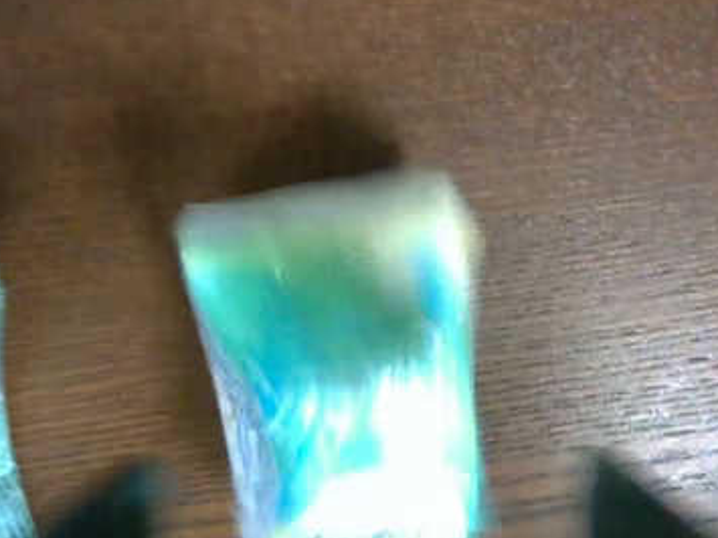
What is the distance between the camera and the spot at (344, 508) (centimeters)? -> The camera is 11.2 centimeters from the spot at (344, 508).
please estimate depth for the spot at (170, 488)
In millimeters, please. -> Around 159 millimeters.
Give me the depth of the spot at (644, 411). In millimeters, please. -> Roughly 166 millimeters from the viewpoint.
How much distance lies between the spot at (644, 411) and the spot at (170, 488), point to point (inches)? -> The distance is about 4.7 inches.
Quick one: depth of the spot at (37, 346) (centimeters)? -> 14.7 centimeters from the camera.
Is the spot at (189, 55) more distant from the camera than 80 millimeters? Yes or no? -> yes
